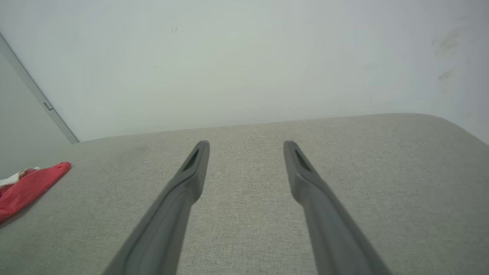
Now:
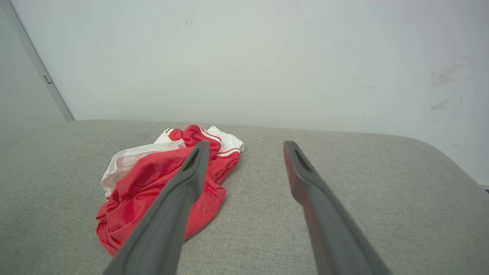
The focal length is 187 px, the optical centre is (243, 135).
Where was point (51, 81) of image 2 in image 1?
[52, 108]
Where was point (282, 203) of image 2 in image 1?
[286, 199]
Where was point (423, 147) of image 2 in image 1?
[433, 121]
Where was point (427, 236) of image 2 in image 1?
[448, 216]
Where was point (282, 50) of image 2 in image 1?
[270, 42]
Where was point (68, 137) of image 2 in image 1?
[70, 159]
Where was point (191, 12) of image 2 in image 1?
[174, 18]
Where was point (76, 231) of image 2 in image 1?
[80, 252]
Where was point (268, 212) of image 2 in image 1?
[271, 210]
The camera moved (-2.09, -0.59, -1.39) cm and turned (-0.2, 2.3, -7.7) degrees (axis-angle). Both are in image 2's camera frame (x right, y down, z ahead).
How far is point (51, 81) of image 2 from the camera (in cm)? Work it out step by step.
In image 1: (52, 108)
Lens distortion: too large to triangulate
Depth by eye: about 72.4 cm
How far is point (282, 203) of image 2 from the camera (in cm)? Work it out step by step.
In image 1: (286, 199)
Lens distortion: small
Without the rotation = (286, 199) rotated by (0.2, -2.3, 7.7) degrees = (269, 202)
Shift in x = 269 - 282 = -13 px
Pixels from centre = 269 - 243 = 26 px
Depth = (focal length * move right - pixels from centre * move ahead) / shift = (187 * (-2.09) - 26 * (-1.39)) / (-13) = (-390.83 - (-36.14)) / (-13) = -354.69 / (-13) = 27.3 cm
